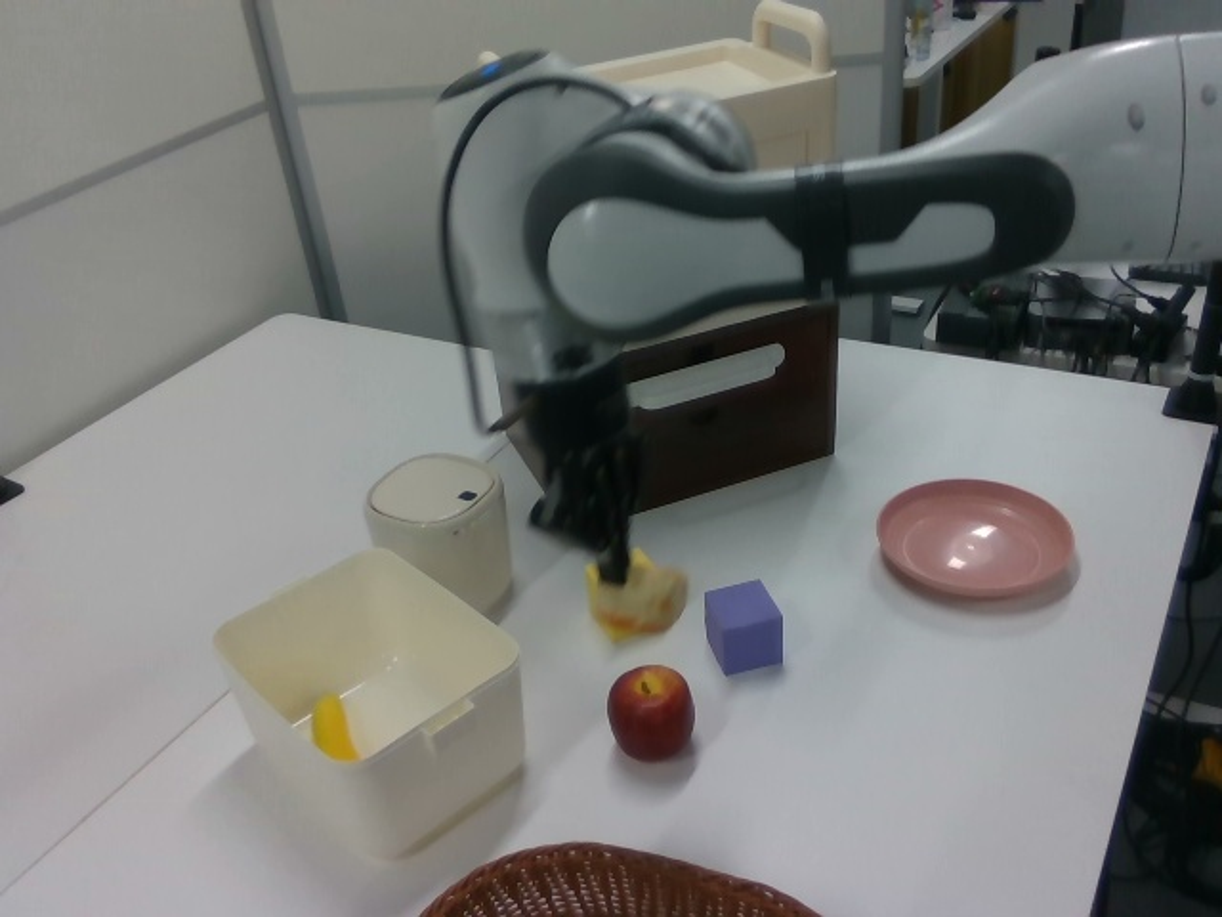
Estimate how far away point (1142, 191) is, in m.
0.542
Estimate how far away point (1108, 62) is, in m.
0.552
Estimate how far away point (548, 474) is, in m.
0.760
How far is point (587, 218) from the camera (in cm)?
55.5
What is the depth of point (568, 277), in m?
0.570
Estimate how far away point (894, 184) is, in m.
0.533
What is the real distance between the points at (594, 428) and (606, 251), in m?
0.197
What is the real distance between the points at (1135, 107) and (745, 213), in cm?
18.4
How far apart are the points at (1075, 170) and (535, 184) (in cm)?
28.2
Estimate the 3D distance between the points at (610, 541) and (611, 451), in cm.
6.4
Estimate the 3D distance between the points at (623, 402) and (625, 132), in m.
0.200
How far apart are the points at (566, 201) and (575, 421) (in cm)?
19.8
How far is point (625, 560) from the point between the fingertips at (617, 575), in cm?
1.6
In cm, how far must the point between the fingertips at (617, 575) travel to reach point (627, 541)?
3.0
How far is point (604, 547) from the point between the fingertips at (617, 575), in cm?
4.1
